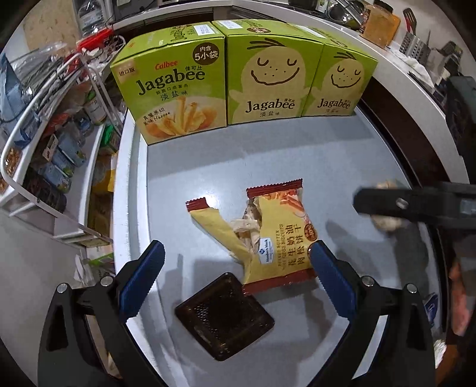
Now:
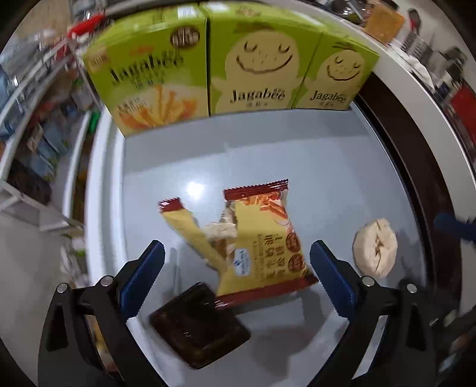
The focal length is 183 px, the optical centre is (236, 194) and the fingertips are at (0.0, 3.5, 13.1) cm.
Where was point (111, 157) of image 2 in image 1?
[135, 163]
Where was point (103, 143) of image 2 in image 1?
[128, 150]
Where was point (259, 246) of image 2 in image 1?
[281, 235]
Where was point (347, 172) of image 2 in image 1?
[356, 172]
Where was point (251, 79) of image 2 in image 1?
[264, 91]
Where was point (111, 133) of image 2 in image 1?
[135, 142]
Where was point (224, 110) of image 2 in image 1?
[240, 120]
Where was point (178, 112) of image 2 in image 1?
[198, 122]
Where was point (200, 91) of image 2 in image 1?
[219, 102]
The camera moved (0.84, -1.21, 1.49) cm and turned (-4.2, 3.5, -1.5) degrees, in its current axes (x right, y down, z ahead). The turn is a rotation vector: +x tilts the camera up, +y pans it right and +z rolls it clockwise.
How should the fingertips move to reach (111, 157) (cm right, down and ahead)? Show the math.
In image 1: (135, 163)
Lens distortion: too large to triangulate
Depth ≈ 15.7 cm
Right of the camera ≈ -13.2 cm
Down from the camera ≈ -3.9 cm
From the fingertips = (right, down, depth) - fingertips = (-13.2, -3.9, 15.7) - (0.0, 3.5, 13.1) = (-13.2, -7.4, 2.6) cm
Between the fingers? no
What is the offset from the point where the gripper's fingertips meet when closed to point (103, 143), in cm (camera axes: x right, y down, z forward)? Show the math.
In image 1: (128, 150)
Lens distortion: too large to triangulate
Depth ≈ 14.9 cm
Right of the camera ≈ -13.8 cm
Down from the camera ≈ -5.3 cm
From the fingertips = (right, down, depth) - fingertips = (-13.8, -5.3, 14.9) - (0.0, 3.5, 13.1) = (-13.8, -8.8, 1.8) cm
Between the fingers? no
